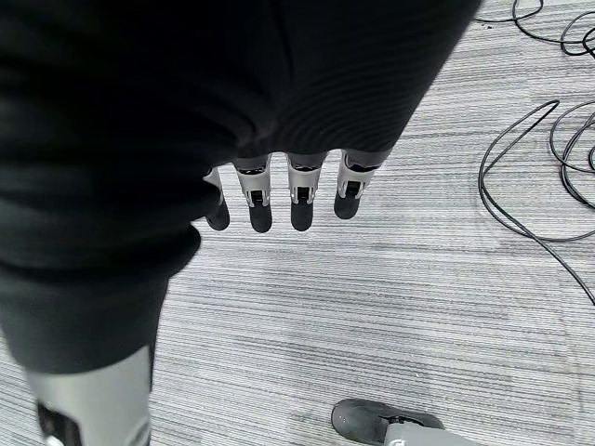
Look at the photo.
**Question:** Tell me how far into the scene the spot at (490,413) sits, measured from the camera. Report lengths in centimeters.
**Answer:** 48.1 cm

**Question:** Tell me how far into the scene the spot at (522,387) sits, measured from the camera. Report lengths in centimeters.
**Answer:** 47.0 cm

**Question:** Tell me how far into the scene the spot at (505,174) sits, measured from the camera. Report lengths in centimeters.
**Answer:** 54.3 cm

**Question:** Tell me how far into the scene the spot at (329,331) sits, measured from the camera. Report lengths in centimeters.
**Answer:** 60.9 cm

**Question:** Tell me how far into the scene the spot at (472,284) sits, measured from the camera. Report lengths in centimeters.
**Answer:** 52.7 cm

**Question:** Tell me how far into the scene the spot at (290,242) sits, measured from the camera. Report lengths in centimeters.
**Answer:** 68.0 cm

